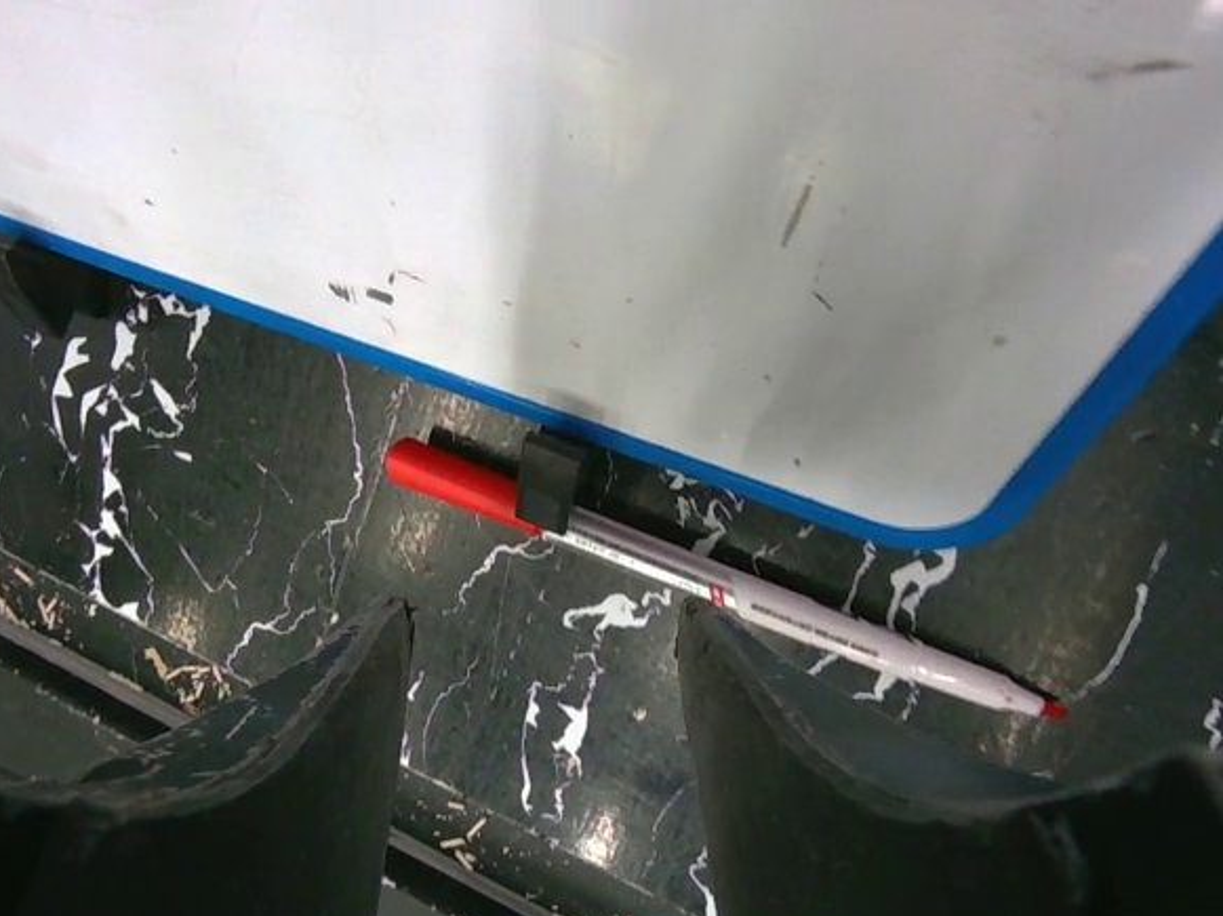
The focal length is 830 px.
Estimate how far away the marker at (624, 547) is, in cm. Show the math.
Real span ~ 17.3 cm
Edges: (388, 454), (1061, 719)
Apparent span = sqrt((1061 - 388)**2 + (719 - 454)**2) = 723 px
Depth = focal length * real span / apparent span = 830 * 17.3 / 723 = 19.9 cm
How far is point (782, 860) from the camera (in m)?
0.086
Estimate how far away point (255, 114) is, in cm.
14.8
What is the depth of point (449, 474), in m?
0.205
